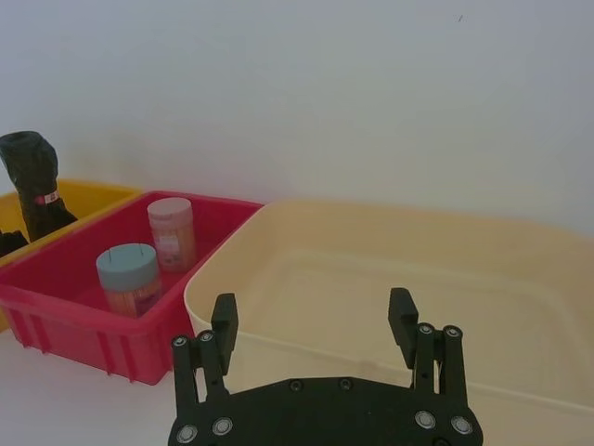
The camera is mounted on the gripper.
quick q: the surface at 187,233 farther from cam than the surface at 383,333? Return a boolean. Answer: true
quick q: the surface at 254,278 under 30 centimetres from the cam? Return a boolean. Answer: false
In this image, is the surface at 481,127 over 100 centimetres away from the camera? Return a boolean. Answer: false
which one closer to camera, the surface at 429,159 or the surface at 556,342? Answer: the surface at 556,342
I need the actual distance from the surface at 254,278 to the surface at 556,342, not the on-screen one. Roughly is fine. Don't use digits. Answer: thirty-one centimetres
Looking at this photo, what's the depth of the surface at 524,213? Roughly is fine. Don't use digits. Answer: forty-one centimetres
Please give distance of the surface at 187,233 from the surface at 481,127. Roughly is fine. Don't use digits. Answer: thirty-five centimetres
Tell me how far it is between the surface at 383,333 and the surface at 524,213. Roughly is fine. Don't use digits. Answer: twenty-one centimetres
